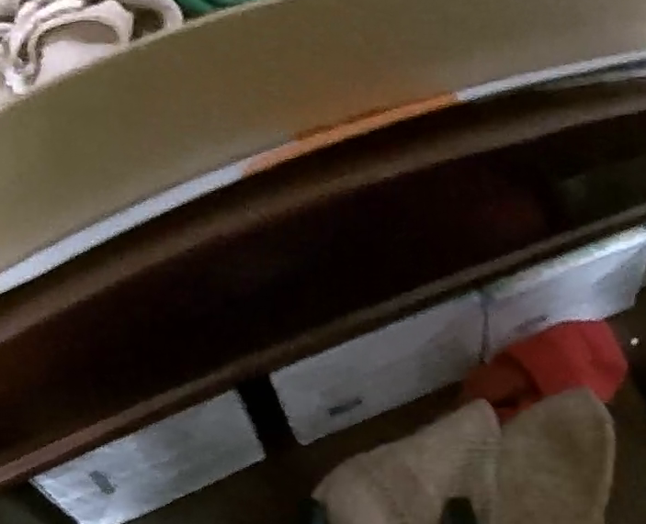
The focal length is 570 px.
The tan tray located at (308, 116) or the spot at pixel (604, 223), which one's closer?
Going with the tan tray located at (308, 116).

Tell me how far into the scene the spot at pixel (286, 373) sits, measured from the camera. Use inches.
The depth is 8.2 inches.

Need depth of the spot at pixel (558, 130) from the camera. Use inches.
It's roughly 4.7 inches from the lens.

Would the spot at pixel (218, 414) be more than 4.3 inches from the camera in this shot? Return a boolean.
true

Which is at a greater distance from the camera, the spot at pixel (119, 433) or the spot at pixel (28, 180)?
The spot at pixel (119, 433) is farther.

Tell me if the spot at pixel (545, 413) is nearer to the camera than 3 inches. Return a boolean.
false

Can you measure the tan tray located at (308, 116) to the spot at pixel (119, 433) (inches)?
About 3.6 inches, straight-line.

